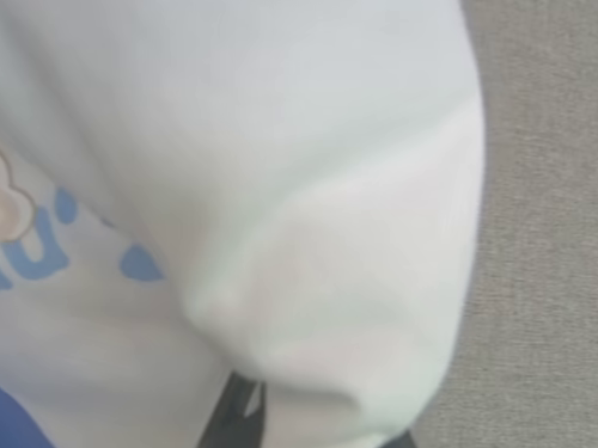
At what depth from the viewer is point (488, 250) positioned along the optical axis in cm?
20.7

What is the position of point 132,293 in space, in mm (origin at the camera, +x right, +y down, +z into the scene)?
(-28, 12, 100)

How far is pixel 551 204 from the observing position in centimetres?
22.2

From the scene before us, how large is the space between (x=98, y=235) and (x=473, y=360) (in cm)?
13.9

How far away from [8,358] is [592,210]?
207mm

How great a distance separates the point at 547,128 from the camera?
231mm

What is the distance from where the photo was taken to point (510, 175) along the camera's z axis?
8.61 inches

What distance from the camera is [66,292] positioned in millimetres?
101

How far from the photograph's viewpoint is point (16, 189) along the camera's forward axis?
9.8cm

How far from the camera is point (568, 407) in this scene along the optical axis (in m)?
0.20

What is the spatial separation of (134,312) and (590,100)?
0.21m

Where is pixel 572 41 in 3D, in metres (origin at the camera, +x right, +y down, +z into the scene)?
(0.110, -0.073, 0.248)

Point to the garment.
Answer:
(190,72)

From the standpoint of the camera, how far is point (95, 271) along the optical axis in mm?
99
